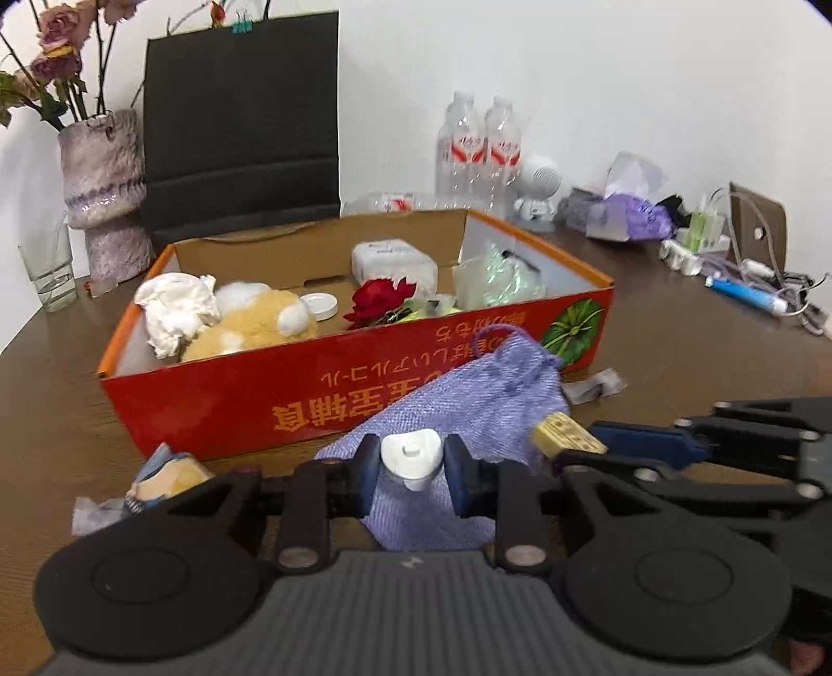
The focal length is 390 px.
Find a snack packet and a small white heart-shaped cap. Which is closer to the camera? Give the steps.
Snack packet: at (160, 476), depth ≈ 16.3 cm
Small white heart-shaped cap: at (411, 458), depth ≈ 13.6 cm
Compare the depths: 13.6 < 16.3
Closer: small white heart-shaped cap
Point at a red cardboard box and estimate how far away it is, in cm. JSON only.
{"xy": [323, 394], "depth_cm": 20.3}
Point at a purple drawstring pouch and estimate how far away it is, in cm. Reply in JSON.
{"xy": [458, 400], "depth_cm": 20.9}
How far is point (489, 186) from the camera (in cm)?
59.1
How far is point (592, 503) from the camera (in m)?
0.074
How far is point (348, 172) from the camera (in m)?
0.563
